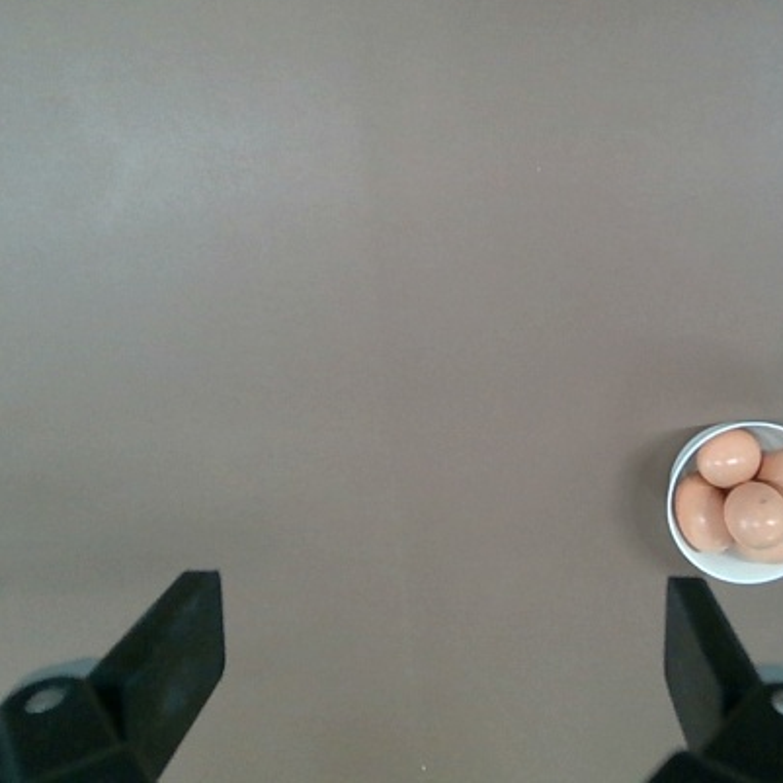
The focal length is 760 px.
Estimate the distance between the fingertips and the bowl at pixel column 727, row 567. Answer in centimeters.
approx. 42.5 cm

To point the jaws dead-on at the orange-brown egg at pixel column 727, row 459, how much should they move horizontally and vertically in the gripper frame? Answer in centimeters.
17.1 cm right and 8.0 cm down

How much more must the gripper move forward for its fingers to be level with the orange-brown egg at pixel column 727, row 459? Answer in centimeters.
approx. 34.9 cm

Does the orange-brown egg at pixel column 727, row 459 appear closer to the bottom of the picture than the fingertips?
no

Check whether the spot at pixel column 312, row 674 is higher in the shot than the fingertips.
no

